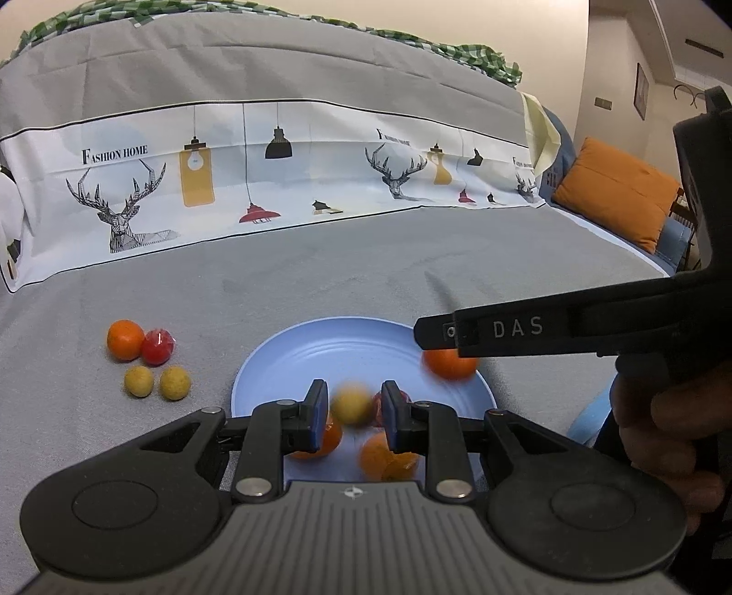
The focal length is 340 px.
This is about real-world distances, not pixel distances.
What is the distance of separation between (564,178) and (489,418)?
1643mm

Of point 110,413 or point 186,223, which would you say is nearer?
point 110,413

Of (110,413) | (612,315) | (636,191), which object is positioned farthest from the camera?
(636,191)

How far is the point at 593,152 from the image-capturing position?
3.853ft

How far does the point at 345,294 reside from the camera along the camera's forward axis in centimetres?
41.0

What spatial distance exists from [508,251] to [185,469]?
669 millimetres

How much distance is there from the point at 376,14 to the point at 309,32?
13.19 inches

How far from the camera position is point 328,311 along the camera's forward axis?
378 mm

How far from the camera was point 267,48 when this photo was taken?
0.525 m

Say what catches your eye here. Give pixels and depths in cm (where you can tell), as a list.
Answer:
- little yellow fruit [351, 405]
- blue plate [320, 352]: 30.4 cm
- loose mandarin [125, 340]: 25.4 cm
- orange fruit [320, 441]
- gray cover [320, 283]: 42.6 cm

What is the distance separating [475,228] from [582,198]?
0.902m

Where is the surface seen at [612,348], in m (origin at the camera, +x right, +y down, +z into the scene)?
(0.077, 0.013, 0.081)

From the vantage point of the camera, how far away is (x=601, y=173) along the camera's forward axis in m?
1.127

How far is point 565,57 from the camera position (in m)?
1.238

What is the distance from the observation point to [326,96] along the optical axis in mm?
627

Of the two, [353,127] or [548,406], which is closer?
[548,406]

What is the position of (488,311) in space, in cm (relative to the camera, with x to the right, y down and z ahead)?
(4.8, 0.2, 11.7)

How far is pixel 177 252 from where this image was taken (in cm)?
45.2
